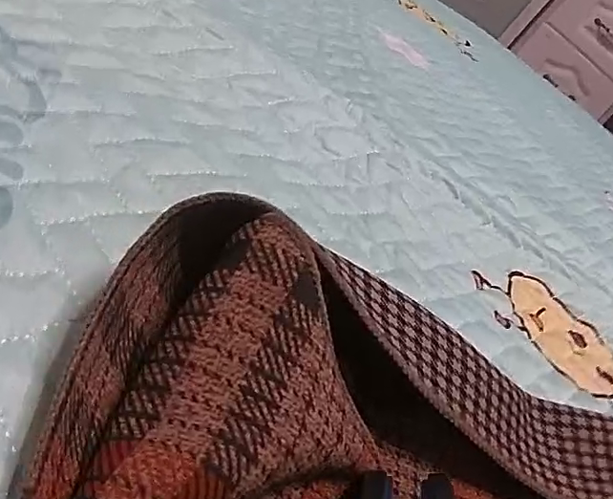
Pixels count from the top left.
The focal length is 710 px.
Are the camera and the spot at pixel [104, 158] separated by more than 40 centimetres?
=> No.
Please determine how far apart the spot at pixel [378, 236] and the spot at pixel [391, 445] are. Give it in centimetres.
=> 11.4 centimetres.
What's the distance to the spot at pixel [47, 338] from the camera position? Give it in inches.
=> 5.3 inches.
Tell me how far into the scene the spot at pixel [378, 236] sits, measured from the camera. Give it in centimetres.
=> 26.8 centimetres.
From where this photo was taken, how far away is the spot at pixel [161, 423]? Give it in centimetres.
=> 11.9 centimetres.
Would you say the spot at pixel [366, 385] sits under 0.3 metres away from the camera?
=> Yes.
